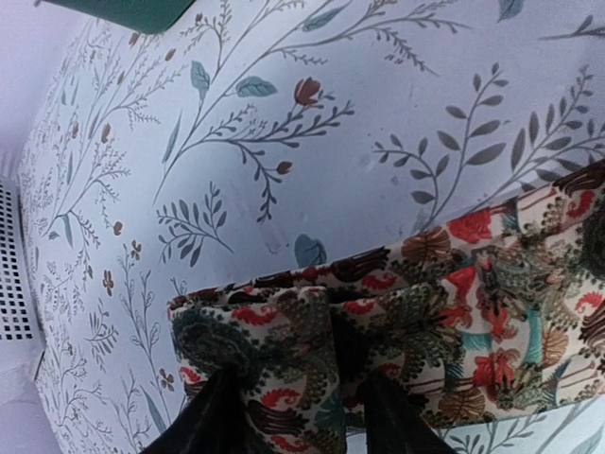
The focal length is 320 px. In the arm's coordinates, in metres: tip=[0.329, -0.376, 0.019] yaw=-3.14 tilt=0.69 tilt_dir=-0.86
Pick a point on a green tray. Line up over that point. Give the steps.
Green tray: pixel (146, 16)
Going straight down, the gripper lands at: (300, 385)
Offset right in the image ≈ -0.099 m
Offset up in the image ≈ 0.174 m
Image right, in the arm's axes = (cos(yaw), sin(yaw)) = (cos(-3.14), sin(-3.14)) = (-1.000, -0.002)
Image up, in the arm's axes = (-sin(yaw), cos(yaw)) = (0.002, -1.000)
Move = offset right · image right + offset up · image up = -0.099 · (-1.000, -0.002) + 0.174 · (0.002, -1.000) = (0.099, -0.174) m
Goal = tip + move = (0.329, -0.376) + (0.099, -0.174) = (0.428, -0.550) m
Length of the move = √(0.099² + (-0.174)²) = 0.200 m
Lined up to begin with (within 0.02 m)? 0.200 ≥ 0.02, so no
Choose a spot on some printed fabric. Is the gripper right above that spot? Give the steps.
Printed fabric: pixel (477, 312)
Going straight down, the gripper lands at: (300, 385)
Offset right in the image ≈ 0.051 m
Offset up in the image ≈ 0.027 m
Image right, in the arm's axes = (cos(yaw), sin(yaw)) = (cos(-3.14), sin(-3.14)) = (-1.000, -0.002)
Image up, in the arm's axes = (-sin(yaw), cos(yaw)) = (0.002, -1.000)
Move = offset right · image right + offset up · image up = 0.051 · (-1.000, -0.002) + 0.027 · (0.002, -1.000) = (-0.051, -0.027) m
Goal = tip + move = (0.329, -0.376) + (-0.051, -0.027) = (0.278, -0.403) m
Length of the move = √((-0.051)² + (-0.027)²) = 0.058 m
Lined up (within 0.02 m)? 0.058 ≥ 0.02, so no
